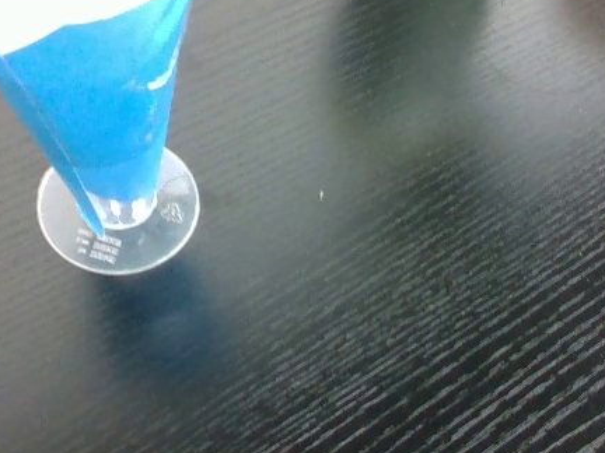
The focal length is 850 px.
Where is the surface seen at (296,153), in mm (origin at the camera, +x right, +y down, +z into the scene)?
(-2, -27, 312)

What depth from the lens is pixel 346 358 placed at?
0.275m

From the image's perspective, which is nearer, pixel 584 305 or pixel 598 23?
pixel 584 305

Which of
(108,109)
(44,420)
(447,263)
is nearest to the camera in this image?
(108,109)

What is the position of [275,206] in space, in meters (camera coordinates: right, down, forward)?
(-0.010, -0.007, 0.300)

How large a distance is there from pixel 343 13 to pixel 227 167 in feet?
0.286

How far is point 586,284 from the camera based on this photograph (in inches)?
11.66

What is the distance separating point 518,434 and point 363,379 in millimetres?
53

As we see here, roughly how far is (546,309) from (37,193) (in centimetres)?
17.8

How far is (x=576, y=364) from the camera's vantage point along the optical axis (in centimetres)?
28.1

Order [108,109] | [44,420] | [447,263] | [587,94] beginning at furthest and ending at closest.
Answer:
[587,94] > [447,263] > [44,420] > [108,109]

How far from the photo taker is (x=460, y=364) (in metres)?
0.277

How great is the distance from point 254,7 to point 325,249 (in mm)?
110

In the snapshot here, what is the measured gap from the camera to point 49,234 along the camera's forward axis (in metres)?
0.286

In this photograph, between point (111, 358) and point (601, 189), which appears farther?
point (601, 189)

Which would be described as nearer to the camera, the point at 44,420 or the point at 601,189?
the point at 44,420

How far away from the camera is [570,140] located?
1.071 feet

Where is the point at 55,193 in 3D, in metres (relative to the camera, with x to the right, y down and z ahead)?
(-0.082, -0.011, 0.294)

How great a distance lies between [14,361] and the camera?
0.265 meters

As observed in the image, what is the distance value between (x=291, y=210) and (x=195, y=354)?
0.063m

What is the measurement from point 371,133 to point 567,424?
12.6 cm

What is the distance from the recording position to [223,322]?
10.92 inches

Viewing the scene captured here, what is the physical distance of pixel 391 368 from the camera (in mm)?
275
